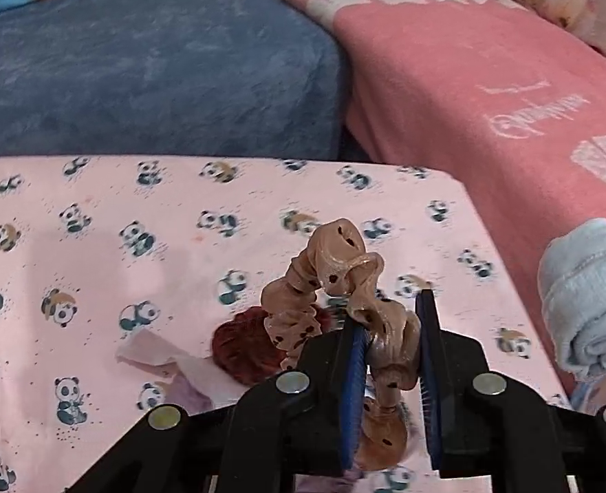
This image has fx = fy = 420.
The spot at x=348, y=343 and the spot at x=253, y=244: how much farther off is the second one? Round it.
26 centimeters
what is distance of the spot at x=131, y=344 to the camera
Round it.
29 centimeters
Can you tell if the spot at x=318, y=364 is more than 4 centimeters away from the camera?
Yep
